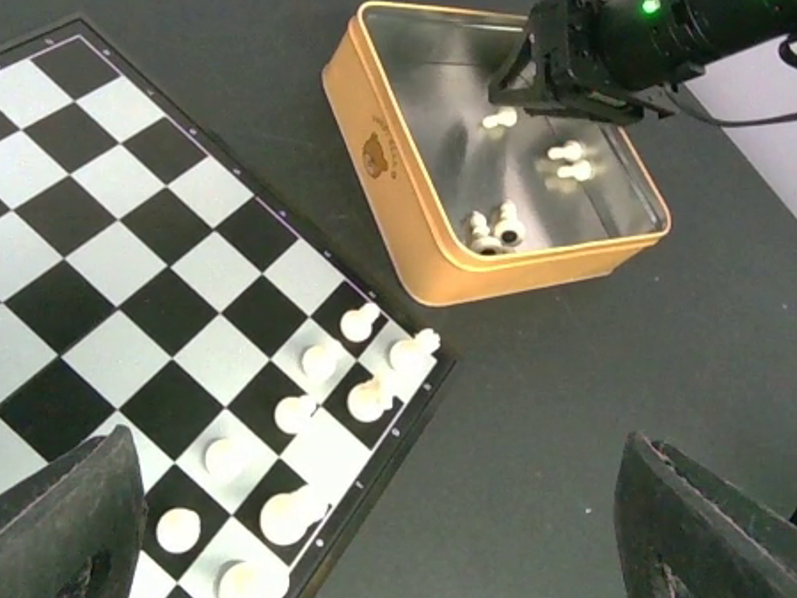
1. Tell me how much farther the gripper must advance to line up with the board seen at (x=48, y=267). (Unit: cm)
18.9 cm more.
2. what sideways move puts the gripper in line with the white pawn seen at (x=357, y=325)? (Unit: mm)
14 mm to the left or so.
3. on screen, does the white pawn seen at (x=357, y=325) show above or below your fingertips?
The white pawn seen at (x=357, y=325) appears above the fingertips in the 2D image.
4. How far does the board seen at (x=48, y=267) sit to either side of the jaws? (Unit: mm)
Maybe 145 mm to the left.
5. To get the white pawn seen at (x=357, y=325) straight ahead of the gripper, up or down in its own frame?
It's down in the gripper's frame.
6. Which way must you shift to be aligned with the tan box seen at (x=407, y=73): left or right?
Right, no doubt.
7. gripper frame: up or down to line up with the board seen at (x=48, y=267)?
It's down.
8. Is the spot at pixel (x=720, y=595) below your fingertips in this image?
Yes.
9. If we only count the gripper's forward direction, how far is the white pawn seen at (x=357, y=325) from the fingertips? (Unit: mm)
About 218 mm, forward only.
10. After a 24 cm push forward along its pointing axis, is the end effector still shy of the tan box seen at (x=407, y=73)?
Yes
